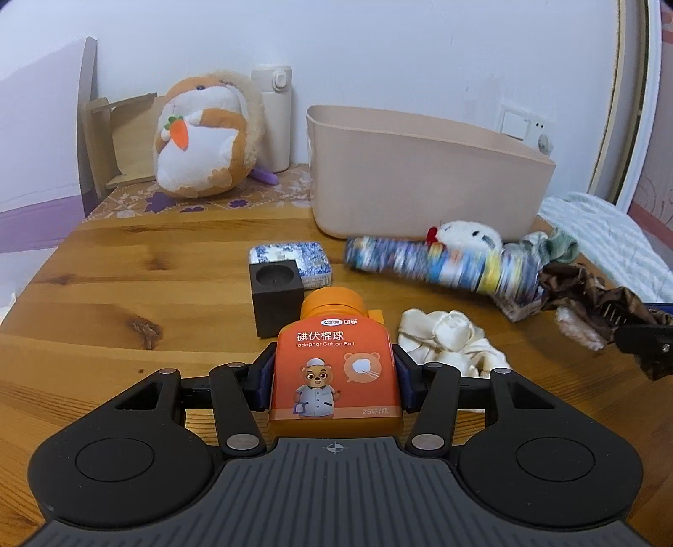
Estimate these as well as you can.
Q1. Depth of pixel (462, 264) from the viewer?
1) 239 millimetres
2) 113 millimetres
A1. 1)

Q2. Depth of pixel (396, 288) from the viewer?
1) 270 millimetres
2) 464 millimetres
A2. 1)

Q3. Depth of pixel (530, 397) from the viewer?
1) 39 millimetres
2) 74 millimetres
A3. 2)

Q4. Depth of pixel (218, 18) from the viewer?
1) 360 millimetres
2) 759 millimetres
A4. 1)

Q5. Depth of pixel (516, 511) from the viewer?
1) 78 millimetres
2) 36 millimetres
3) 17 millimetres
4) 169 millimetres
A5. 2)

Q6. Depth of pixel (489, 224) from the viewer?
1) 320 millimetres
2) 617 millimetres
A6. 1)

